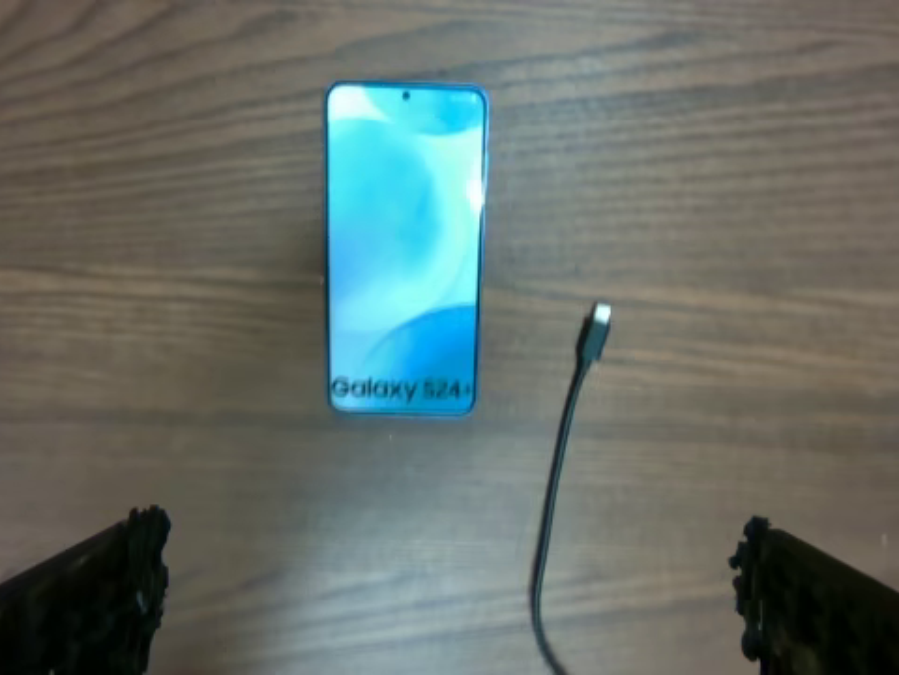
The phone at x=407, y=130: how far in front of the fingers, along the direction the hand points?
8.7 inches.
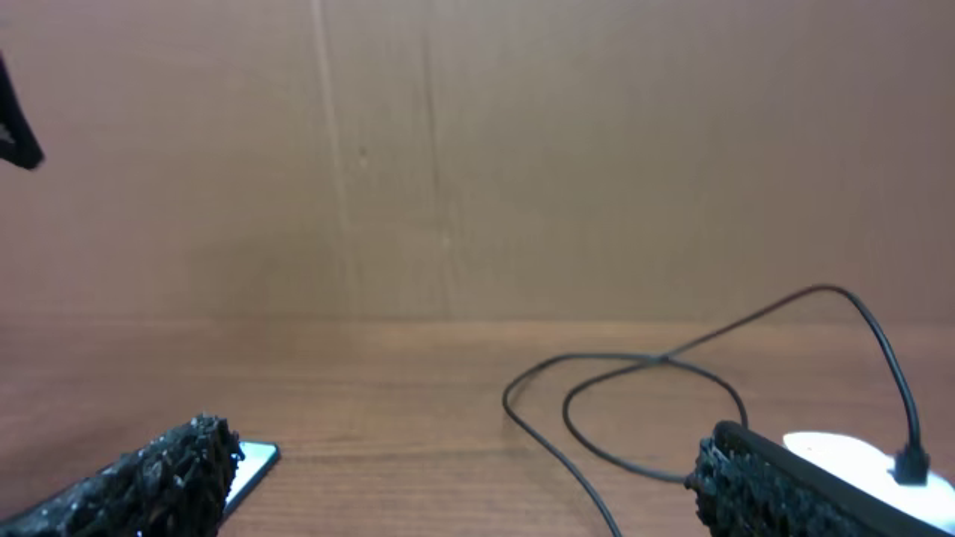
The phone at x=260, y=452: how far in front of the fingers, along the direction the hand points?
9.4 inches.
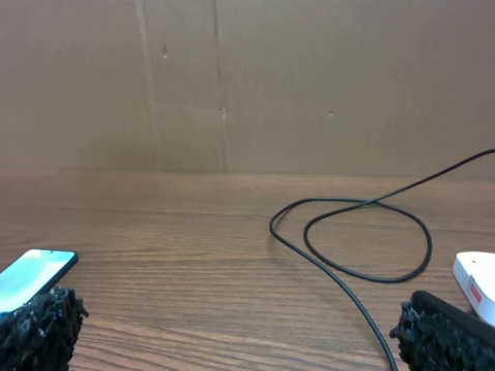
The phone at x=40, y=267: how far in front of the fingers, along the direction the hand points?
9.8 inches.
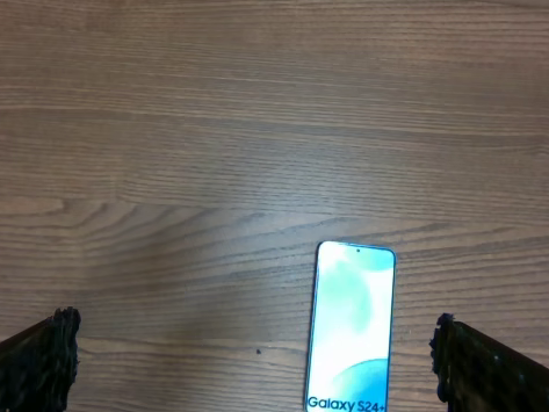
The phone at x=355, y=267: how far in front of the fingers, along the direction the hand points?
8.7 inches.
